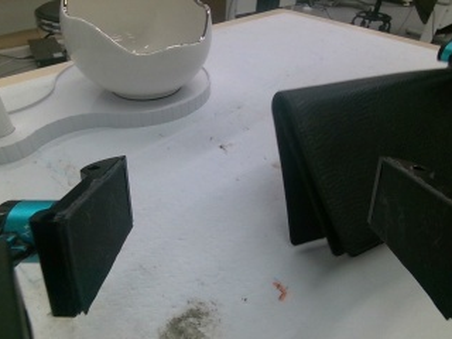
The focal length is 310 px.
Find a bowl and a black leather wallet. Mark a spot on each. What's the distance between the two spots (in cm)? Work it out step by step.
Bowl: at (139, 40), depth ≈ 34.6 cm
Black leather wallet: at (413, 116), depth ≈ 20.4 cm
Gap across the image ≈ 24.9 cm
Depth gap = 34.6 - 20.4 = 14.2 cm
Straight-line distance = √(gap across the image² + depth gap²) = √(24.9² + 14.2²) = 28.7 cm
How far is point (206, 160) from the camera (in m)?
0.259
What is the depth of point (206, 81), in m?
0.352
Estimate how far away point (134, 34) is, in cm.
34.0
